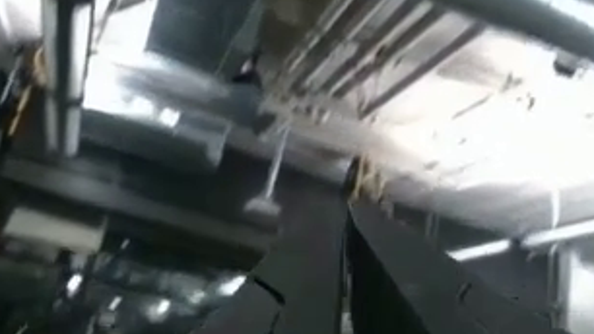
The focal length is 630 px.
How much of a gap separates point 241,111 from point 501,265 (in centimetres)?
203.6

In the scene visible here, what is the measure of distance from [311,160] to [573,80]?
1.672 m

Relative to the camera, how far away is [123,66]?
3.170m

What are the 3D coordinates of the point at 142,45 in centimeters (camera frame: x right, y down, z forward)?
(-74.4, -58.8, 301.6)

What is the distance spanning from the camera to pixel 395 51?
2.744 meters

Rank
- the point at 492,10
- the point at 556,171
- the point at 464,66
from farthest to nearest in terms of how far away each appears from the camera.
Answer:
1. the point at 556,171
2. the point at 464,66
3. the point at 492,10

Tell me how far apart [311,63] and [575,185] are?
62.31 inches

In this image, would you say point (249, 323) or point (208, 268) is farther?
point (208, 268)

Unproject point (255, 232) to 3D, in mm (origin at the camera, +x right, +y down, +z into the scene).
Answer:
(-258, 395, 3981)

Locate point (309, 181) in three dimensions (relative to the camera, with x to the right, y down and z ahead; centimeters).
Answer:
(8.3, 8.7, 415.4)

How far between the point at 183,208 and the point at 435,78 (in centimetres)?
178.1

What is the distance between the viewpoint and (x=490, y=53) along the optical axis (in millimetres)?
2626

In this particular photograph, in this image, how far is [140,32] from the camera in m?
2.915

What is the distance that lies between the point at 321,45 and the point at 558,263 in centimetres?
225.9

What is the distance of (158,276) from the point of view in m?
3.694

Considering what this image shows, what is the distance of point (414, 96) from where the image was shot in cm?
300.4

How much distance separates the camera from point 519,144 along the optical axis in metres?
3.176

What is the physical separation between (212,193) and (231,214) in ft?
0.585

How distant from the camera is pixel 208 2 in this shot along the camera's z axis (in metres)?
2.641

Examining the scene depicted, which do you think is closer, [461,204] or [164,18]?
[164,18]

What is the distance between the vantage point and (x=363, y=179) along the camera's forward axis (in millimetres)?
3898

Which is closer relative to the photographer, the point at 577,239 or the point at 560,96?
the point at 560,96

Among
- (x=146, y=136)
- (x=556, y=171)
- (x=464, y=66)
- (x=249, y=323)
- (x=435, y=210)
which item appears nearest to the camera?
(x=249, y=323)
